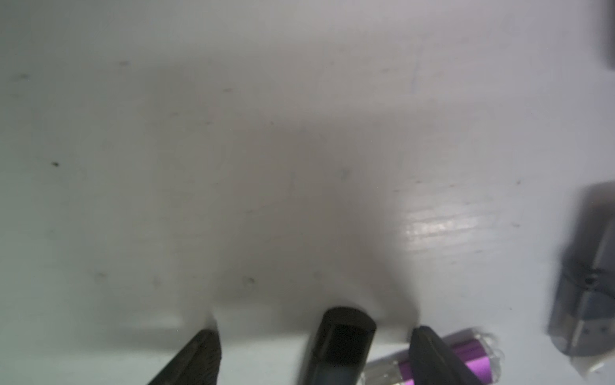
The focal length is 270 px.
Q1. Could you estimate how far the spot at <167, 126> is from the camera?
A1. 6.8cm.

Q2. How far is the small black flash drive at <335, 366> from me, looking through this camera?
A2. 8.8cm.

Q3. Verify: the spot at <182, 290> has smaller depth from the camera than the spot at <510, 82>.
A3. No.

